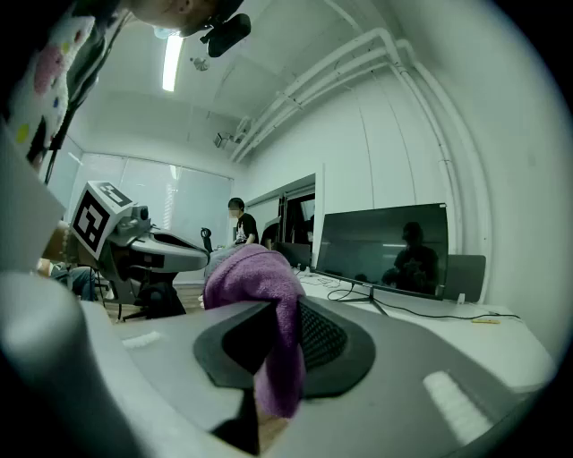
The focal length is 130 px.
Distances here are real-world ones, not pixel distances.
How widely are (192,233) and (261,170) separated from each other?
1987 millimetres

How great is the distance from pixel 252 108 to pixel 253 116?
0.23 metres

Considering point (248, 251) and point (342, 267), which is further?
point (342, 267)

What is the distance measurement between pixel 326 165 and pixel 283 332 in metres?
1.53

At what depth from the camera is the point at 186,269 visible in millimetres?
154

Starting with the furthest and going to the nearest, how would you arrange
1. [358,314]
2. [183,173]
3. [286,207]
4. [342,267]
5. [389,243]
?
1. [183,173]
2. [286,207]
3. [342,267]
4. [389,243]
5. [358,314]

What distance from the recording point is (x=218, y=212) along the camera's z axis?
294.9 cm

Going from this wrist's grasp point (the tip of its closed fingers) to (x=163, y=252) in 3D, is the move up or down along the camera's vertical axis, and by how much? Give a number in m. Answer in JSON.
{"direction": "up", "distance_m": 0.024}

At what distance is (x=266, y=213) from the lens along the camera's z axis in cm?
250.6

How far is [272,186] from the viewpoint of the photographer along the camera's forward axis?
2.16 m

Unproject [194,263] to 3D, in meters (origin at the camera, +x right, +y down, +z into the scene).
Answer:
(-0.124, 0.047, 0.162)

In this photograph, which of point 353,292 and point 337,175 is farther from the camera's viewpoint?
point 337,175

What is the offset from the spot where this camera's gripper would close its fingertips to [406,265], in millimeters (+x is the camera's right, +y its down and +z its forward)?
(489, 91, 318)

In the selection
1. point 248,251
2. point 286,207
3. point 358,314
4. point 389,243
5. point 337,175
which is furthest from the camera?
point 286,207

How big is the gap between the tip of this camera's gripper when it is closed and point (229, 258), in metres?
0.05

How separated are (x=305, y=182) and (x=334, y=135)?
0.65m

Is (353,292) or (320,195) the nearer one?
(353,292)

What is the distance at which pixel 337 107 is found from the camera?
1252 millimetres

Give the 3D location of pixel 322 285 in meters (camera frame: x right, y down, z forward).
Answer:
(0.255, 0.390, 0.874)

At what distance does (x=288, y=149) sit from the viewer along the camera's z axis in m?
1.94

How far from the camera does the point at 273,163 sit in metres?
2.26

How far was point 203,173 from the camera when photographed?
272.3 cm

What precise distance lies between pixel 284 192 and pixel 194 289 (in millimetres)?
2474

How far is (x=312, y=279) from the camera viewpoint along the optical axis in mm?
1020

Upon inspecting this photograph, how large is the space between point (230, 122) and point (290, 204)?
295.7 centimetres

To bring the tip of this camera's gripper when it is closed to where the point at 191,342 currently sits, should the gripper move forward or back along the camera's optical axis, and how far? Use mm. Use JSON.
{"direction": "back", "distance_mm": 69}

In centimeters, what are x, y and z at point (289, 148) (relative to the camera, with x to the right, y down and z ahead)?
(6.3, -125.8, 192.2)
